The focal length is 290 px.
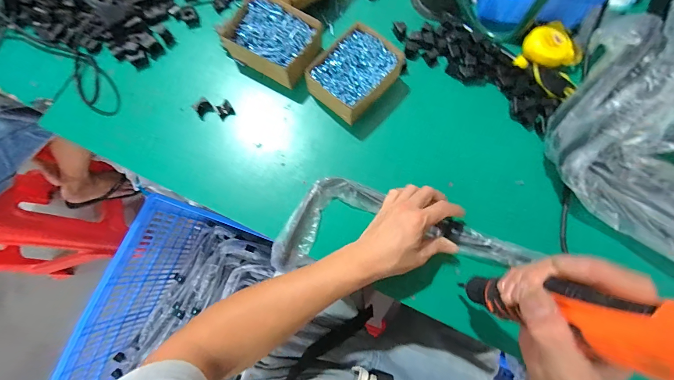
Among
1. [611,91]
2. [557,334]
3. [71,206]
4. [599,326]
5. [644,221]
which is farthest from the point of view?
[71,206]

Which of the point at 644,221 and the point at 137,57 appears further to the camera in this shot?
the point at 137,57

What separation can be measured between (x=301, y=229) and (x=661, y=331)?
35.3 cm

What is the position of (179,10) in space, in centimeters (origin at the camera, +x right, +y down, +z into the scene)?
(-27.5, -31.3, 51.0)

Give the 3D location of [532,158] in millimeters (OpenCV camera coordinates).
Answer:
(306, -50, 456)

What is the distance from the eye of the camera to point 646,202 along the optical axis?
1.283ft

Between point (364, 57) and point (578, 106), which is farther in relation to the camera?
point (364, 57)

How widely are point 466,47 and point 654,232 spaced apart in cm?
37.4

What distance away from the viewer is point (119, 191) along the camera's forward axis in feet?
3.463

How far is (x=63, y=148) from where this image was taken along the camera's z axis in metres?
0.860

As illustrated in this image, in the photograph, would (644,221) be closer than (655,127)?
No

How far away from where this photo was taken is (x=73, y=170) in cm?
93.8

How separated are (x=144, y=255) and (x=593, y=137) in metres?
1.063

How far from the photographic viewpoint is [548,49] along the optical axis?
18.42 inches

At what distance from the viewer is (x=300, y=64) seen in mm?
463

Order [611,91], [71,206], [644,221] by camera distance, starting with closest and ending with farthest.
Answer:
1. [611,91]
2. [644,221]
3. [71,206]

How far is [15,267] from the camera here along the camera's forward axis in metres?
1.014

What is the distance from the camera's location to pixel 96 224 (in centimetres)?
111.3

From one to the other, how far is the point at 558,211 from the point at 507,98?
192mm

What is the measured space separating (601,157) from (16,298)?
6.631 feet

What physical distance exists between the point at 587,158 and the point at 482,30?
26.5 centimetres

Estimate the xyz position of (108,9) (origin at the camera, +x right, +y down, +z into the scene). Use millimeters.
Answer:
(-392, -310, 501)

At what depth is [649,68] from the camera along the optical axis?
1.041 ft
